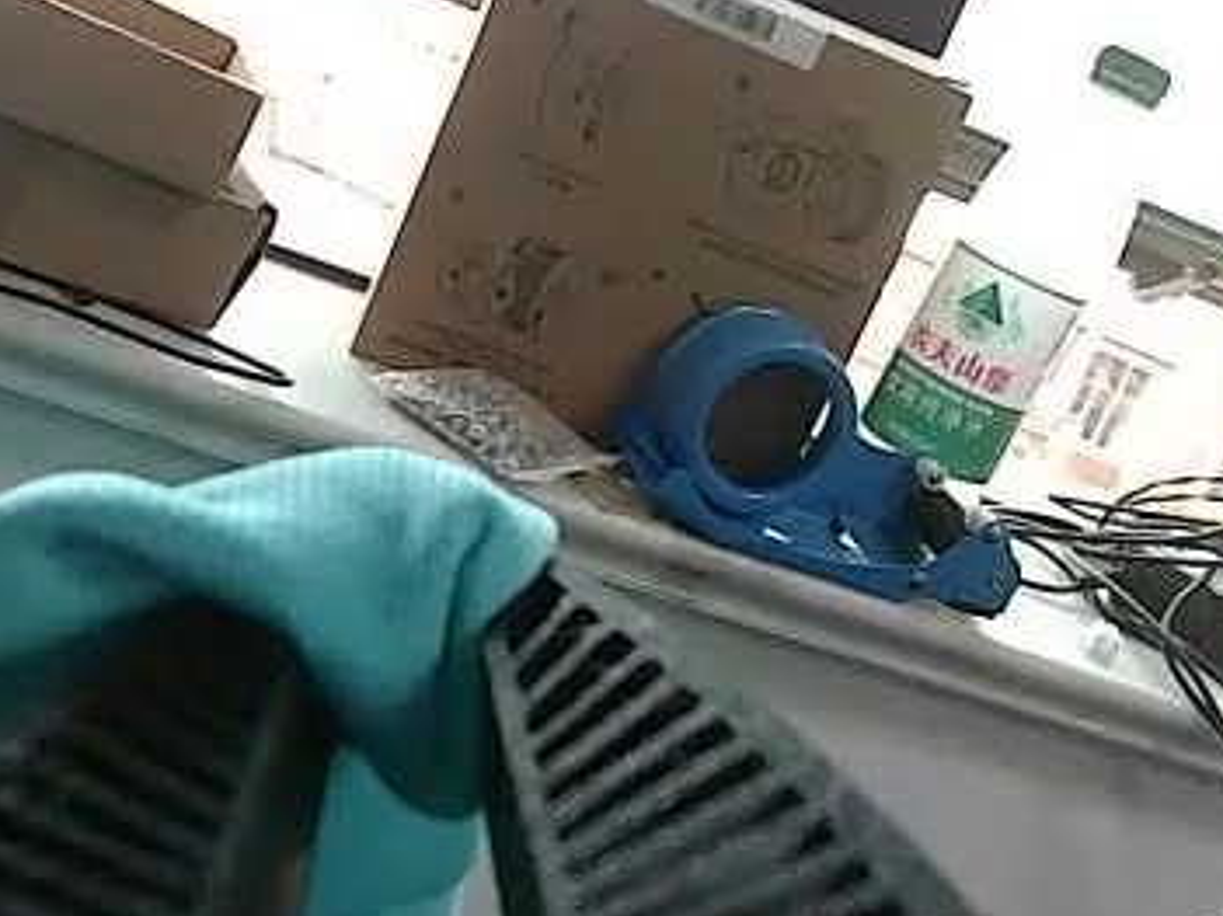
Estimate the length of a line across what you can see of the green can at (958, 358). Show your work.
Physical size: about 6.5 cm
Edge pixels: (907, 331), (1033, 399)
Apparent size = sqrt((1033 - 907)^2 + (399 - 331)^2) = 143 px
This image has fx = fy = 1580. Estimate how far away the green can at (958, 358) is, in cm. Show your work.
Depth = focal length * physical size / apparent size = 1580 * 6.5 / 143 = 71.8 cm
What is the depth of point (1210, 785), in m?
0.689
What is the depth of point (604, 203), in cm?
64.9
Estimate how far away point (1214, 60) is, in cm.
98.5
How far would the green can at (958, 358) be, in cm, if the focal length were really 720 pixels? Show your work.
Depth = focal length * physical size / apparent size = 720 * 6.5 / 143 = 32.7 cm
